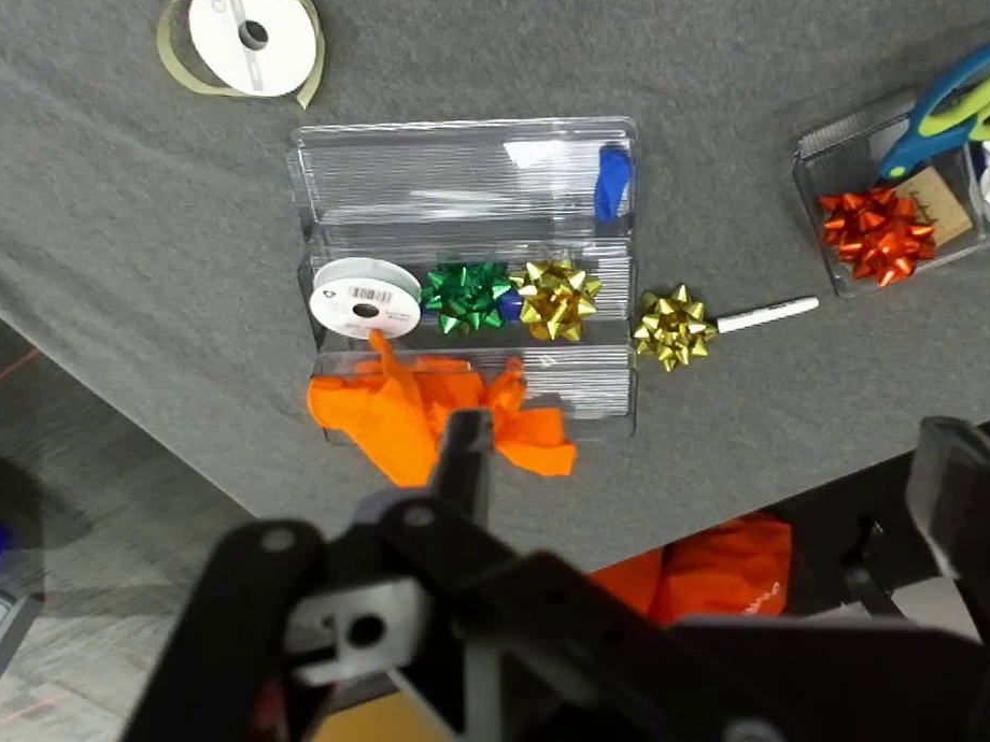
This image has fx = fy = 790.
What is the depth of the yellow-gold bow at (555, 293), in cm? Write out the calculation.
True span ≈ 5.9 cm
Endpoints: (553, 340), (557, 262)
Apparent span = √((557 − 553)² + (340 − 262)²) = 78 px
Depth = focal length × true span / apparent span = 790 × 5.9 / 78 = 59.8 cm
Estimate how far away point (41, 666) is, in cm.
233.3
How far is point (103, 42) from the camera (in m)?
0.545
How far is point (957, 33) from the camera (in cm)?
54.2
